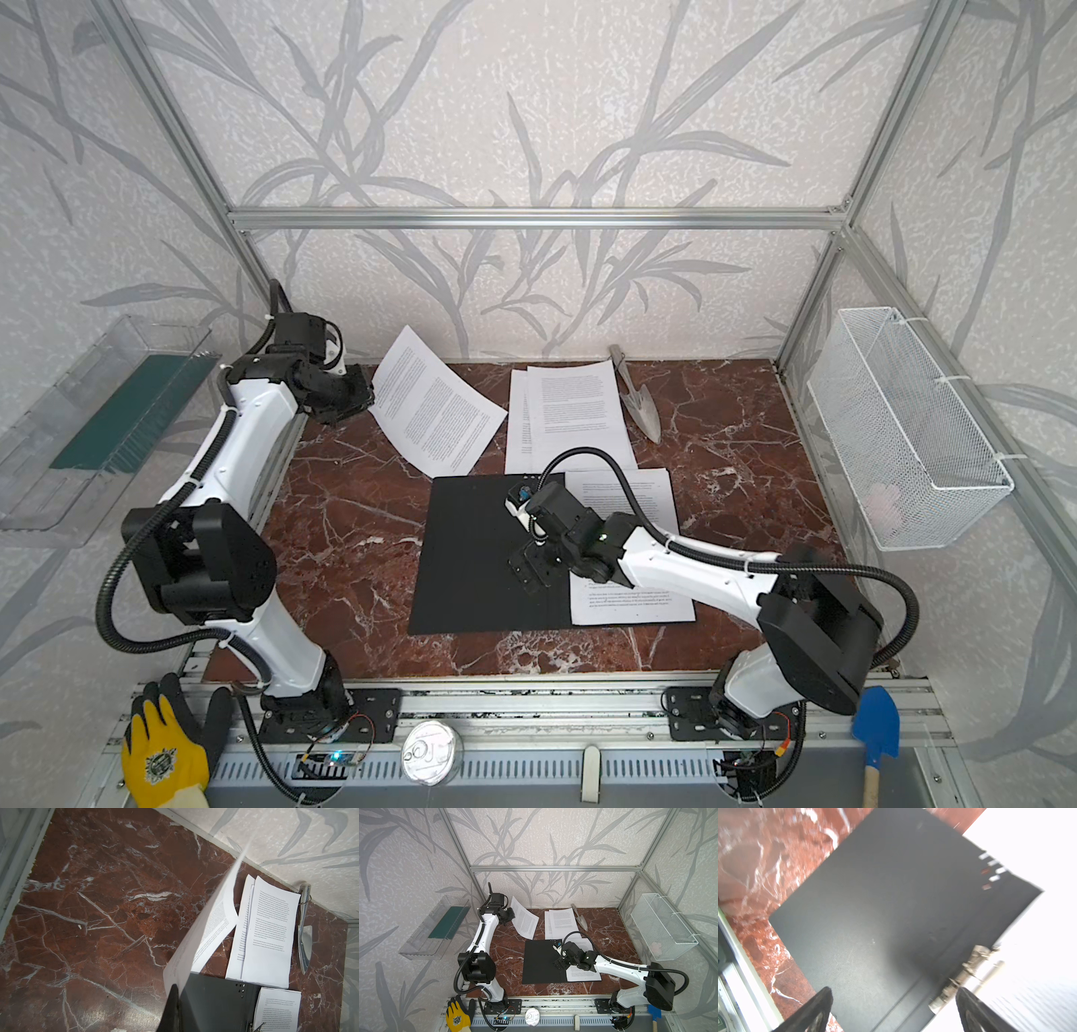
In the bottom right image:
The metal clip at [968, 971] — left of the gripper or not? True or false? false
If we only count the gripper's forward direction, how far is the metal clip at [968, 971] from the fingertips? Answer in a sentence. The metal clip at [968, 971] lies ahead of the gripper tips, along the gripper axis, by 4.9 centimeters.
